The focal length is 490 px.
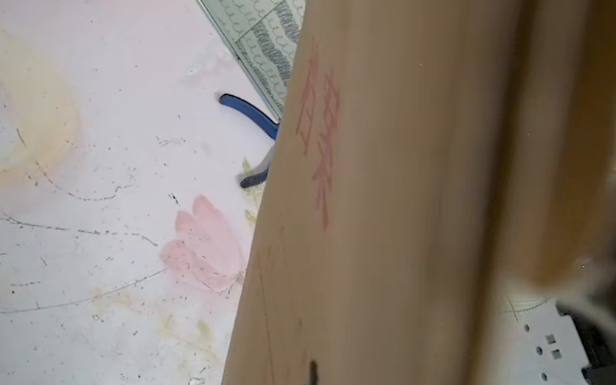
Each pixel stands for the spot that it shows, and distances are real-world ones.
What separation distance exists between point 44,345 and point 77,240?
0.086 m

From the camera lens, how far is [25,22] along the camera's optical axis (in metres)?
0.495

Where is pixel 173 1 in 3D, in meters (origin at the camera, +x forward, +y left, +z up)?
(0.675, 0.187, 0.251)

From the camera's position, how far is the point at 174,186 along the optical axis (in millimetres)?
563

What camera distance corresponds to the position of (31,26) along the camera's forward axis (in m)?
0.499

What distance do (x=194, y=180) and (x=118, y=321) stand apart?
178mm

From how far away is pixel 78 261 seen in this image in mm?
456

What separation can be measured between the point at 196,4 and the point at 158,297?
0.408 metres

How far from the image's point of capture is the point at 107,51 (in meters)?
0.560

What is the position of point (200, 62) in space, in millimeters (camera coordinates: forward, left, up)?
(672, 148, 169)

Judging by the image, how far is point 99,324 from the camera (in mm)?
451

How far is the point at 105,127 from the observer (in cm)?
52.4

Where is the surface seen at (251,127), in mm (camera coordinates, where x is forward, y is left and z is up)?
(702, 79, 89)

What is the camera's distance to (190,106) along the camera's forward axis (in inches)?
24.66

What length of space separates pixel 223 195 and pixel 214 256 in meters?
0.078

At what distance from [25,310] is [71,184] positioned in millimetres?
113

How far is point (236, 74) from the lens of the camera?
0.720 metres
